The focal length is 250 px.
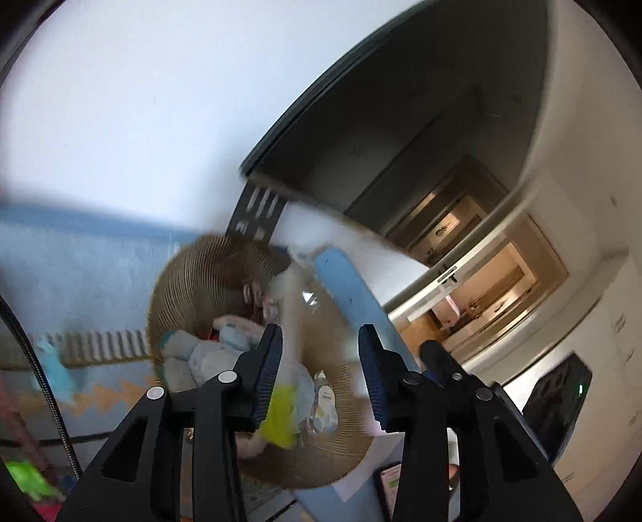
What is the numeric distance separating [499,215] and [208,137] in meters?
1.802

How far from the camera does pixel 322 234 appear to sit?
460 millimetres

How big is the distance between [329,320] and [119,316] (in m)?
0.236

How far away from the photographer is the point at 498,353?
1881 millimetres

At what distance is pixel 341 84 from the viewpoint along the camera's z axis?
0.470ft

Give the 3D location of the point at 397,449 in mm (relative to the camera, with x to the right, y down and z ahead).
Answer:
(125, 286, 303)

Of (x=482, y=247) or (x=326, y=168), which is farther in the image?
(x=482, y=247)

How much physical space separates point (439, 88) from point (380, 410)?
0.271 m

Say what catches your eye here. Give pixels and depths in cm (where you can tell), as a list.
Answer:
- ribbed brown bowl (189, 281)
- yellow highlighter (281, 416): 15.4 cm
- patterned blue cloth (80, 281)

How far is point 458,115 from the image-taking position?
224 millimetres

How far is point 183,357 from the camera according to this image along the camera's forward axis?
14.2cm

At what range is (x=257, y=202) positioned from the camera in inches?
10.87

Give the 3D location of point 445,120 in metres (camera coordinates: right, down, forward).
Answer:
(0.148, -0.173, 0.223)

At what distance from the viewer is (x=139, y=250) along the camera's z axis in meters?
0.212

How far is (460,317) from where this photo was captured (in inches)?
162.10

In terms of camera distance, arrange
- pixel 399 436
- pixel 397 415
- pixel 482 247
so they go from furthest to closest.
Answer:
pixel 482 247
pixel 399 436
pixel 397 415

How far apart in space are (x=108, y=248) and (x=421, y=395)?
27.3 centimetres

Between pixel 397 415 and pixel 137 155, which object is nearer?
pixel 397 415
